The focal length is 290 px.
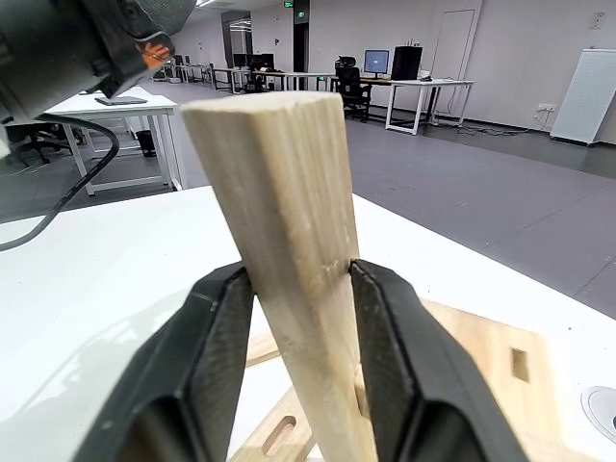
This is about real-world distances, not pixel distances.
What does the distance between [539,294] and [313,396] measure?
0.377m

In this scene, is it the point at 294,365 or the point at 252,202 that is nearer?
the point at 252,202

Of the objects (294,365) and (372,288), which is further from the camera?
(294,365)

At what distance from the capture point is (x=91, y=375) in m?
0.259

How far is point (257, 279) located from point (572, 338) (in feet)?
1.218

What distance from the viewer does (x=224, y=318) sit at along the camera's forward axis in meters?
0.071

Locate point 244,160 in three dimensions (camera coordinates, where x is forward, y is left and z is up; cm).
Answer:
(6.6, 1.4, 2.0)

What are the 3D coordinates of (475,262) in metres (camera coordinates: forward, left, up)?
(0.411, -0.238, -0.020)

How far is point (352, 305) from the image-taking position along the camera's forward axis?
0.339ft

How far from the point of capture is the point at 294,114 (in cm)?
6.5

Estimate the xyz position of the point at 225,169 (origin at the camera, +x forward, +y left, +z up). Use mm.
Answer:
(68, 19, 18)

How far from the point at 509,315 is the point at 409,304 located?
0.331m

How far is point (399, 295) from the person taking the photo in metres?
0.073

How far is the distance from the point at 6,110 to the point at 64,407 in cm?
22.4

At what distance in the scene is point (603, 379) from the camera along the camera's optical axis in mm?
262

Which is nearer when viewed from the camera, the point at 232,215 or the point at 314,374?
the point at 232,215

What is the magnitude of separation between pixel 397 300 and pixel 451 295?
1.064ft

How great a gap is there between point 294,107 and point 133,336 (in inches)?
12.43

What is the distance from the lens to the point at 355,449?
0.390ft

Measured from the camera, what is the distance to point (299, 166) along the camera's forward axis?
69 mm

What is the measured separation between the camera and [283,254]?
7.5 centimetres
